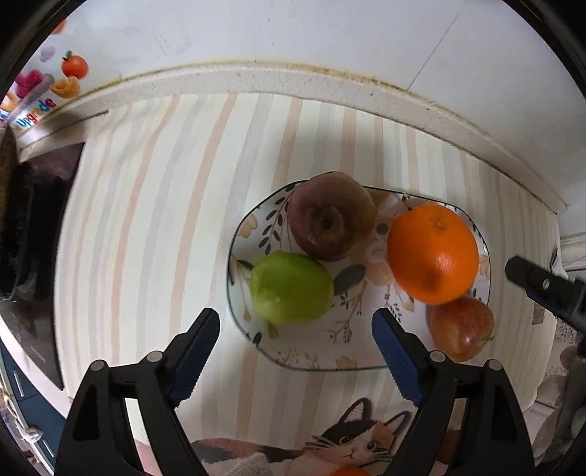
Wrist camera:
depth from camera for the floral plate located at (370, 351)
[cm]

17.6

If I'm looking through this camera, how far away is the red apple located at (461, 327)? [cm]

13.2

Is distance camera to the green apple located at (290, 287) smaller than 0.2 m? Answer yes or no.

Yes.

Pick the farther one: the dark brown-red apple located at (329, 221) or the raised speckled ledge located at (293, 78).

raised speckled ledge

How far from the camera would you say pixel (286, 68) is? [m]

0.183

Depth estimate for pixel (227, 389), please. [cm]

18.2

